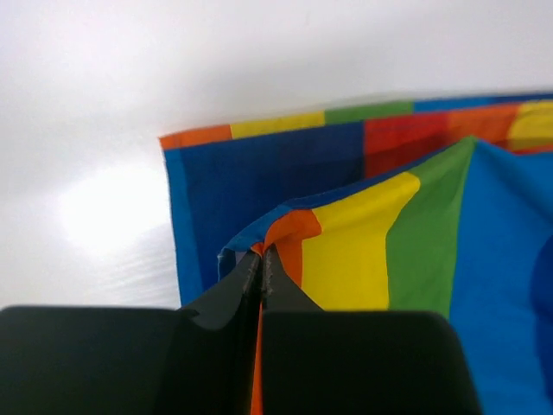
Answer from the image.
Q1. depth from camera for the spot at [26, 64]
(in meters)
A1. The distance from the camera to the spot at [26, 64] is 0.21 m.

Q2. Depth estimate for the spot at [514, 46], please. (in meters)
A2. The scene depth at the spot at [514, 46] is 0.26 m.

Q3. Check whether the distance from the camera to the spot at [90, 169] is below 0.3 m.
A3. Yes

